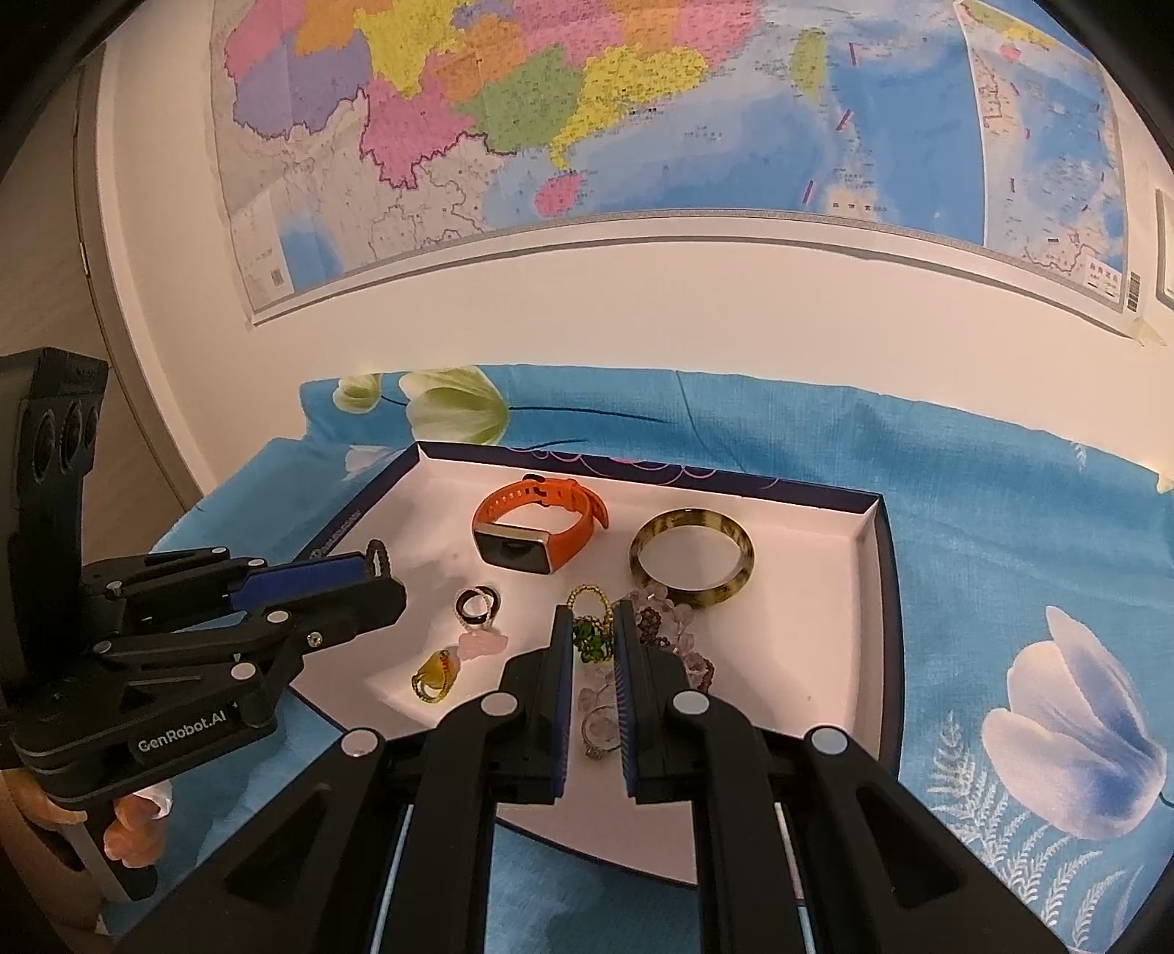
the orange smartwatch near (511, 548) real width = 6.7 cm
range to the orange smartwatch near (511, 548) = 22.3 cm
